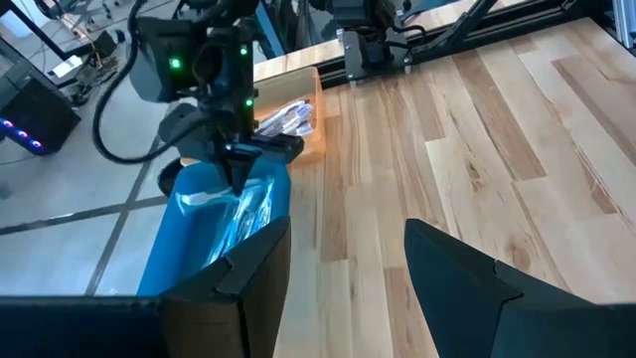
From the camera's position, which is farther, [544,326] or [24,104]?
[24,104]

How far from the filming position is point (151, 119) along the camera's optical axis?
272.6 centimetres

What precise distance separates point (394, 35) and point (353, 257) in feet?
1.439

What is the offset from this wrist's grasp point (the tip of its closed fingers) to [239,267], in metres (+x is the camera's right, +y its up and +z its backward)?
(-0.028, 0.000, 0.039)

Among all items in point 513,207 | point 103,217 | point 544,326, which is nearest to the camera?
point 544,326

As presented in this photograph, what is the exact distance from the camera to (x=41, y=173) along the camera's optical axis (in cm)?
273.5

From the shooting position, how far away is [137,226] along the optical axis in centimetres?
194.9

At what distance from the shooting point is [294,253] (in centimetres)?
45.9

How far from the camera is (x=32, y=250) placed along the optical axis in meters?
2.137

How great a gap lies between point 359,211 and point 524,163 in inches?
9.07

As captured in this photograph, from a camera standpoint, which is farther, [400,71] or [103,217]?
[103,217]

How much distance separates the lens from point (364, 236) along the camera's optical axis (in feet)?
1.446

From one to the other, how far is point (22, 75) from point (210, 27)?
3593 mm

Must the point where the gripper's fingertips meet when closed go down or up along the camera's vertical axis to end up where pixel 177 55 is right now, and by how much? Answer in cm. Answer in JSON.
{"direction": "up", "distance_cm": 13.8}

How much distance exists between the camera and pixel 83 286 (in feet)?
5.853

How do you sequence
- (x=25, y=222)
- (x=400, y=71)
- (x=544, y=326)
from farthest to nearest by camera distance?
(x=25, y=222) > (x=400, y=71) > (x=544, y=326)

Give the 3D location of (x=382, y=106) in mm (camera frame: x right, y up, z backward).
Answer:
(113, 136, -586)

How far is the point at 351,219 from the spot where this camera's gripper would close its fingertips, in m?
0.356

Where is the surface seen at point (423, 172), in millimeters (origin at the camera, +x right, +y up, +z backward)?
(153, 14, -473)

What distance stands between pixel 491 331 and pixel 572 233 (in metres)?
0.390

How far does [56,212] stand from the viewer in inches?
91.32

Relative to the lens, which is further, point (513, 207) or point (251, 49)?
point (513, 207)

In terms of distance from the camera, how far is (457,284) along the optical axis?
2.89 inches

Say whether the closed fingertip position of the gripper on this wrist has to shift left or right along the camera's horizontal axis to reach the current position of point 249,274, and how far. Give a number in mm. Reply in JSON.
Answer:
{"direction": "left", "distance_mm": 25}

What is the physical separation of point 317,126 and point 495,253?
30.9 centimetres

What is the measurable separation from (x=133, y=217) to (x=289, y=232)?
2253mm

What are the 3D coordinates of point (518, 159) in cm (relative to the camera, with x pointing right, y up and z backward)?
(27.0, 3.0, -43.5)
